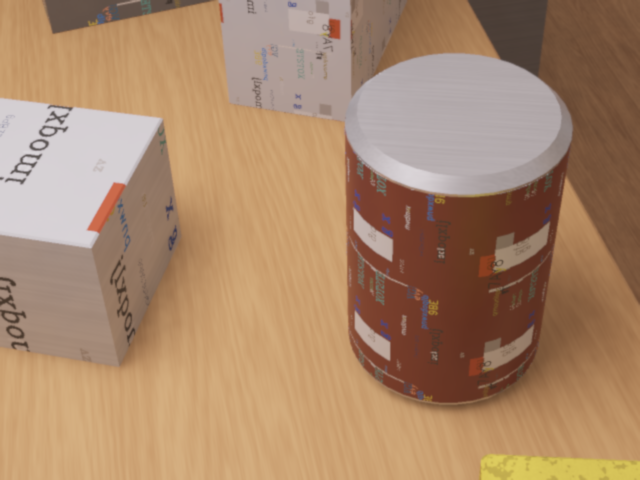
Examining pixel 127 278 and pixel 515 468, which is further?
pixel 127 278

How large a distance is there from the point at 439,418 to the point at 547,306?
0.239ft

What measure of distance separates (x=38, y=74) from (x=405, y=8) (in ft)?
0.660

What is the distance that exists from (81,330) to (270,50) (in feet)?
0.572

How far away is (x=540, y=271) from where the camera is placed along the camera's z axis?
1.236ft

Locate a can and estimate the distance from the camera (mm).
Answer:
(451, 223), 343 mm

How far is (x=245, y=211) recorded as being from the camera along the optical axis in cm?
49.2

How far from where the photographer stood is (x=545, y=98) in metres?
0.362

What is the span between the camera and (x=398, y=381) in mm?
404

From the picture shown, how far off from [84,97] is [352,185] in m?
0.239

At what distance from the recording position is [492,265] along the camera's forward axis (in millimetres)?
358

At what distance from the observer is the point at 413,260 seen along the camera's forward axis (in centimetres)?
35.9

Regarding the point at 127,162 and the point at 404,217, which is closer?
the point at 404,217

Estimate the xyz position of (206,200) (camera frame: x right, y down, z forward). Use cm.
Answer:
(-5.1, -1.8, 49.8)

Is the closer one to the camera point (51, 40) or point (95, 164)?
point (95, 164)

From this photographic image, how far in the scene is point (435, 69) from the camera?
1.234 ft

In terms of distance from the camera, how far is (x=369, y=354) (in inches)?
16.06

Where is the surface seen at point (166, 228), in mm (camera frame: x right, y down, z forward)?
(-64, -5, 458)
